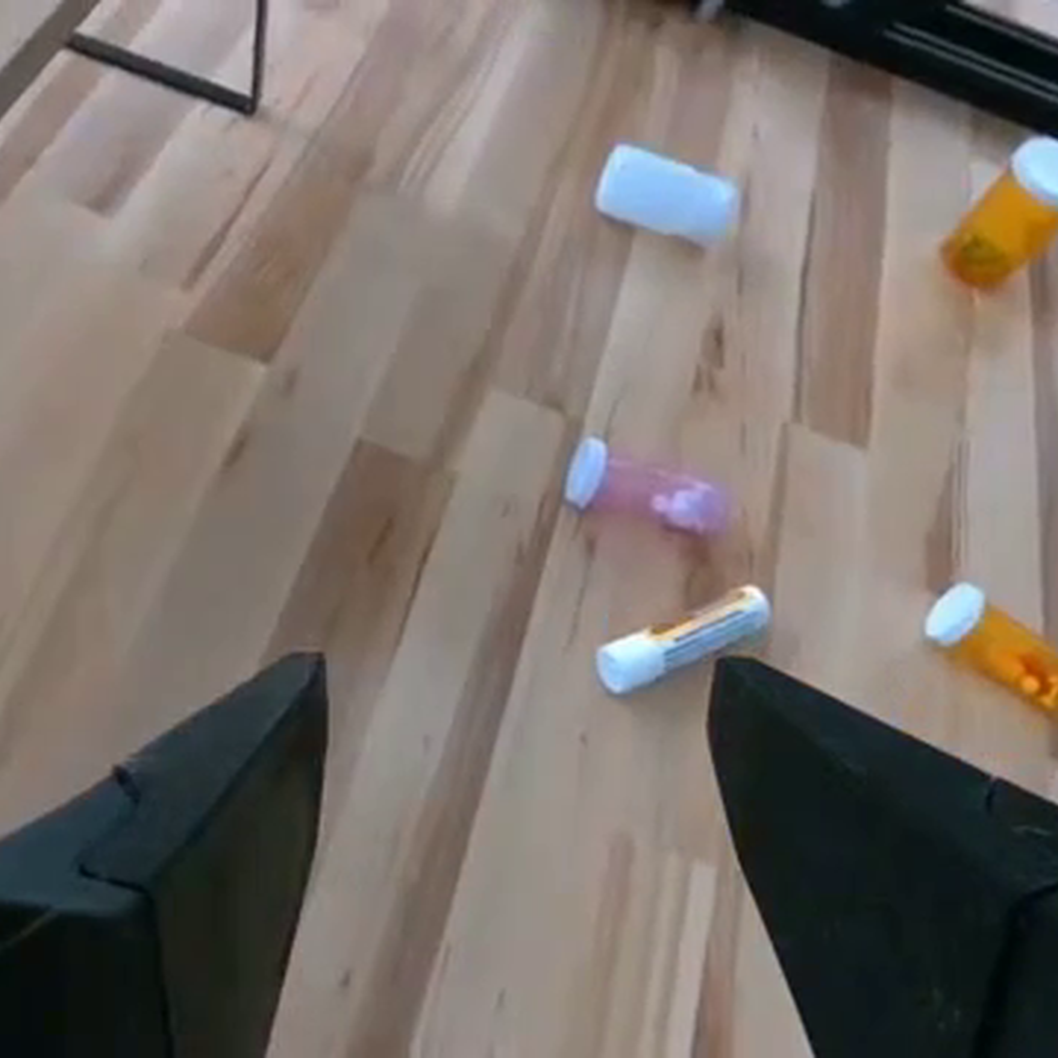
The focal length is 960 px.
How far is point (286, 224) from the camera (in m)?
0.430
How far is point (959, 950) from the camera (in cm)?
6.4
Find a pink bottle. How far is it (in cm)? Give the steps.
Pixel: (615, 483)
Edge pixels: (571, 467), (725, 526)
Apparent size = sqrt((725 - 571)^2 + (526 - 467)^2) = 165 px
Physical size ≈ 7.1 cm
Depth = focal length * physical size / apparent size = 960 * 7.1 / 165 = 41.3 cm
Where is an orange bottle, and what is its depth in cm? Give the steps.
Pixel: (1047, 186)
Edge pixels: (992, 186), (1048, 243)
Apparent size = sqrt((1048 - 992)^2 + (243 - 186)^2) = 80 px
Physical size ≈ 4.0 cm
Depth = focal length * physical size / apparent size = 960 * 4.0 / 80 = 48.0 cm
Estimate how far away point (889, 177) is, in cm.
53.9
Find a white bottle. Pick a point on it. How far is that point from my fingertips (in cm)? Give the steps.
Where the fingertips would meet: at (538, 703), depth ≈ 11.0 cm
White bottle: at (656, 192), depth ≈ 46.1 cm
Forward = object depth - fingertip depth = 46.1 - 11.0 = 35.1 cm
Right of the fingertips ≈ 9.0 cm
Down from the fingertips ≈ -18.6 cm
Total distance = sqrt(forward^2 + right^2 + down^2) = sqrt(35.1^2 + 9.0^2 + (-18.6)^2) = 40.7 cm
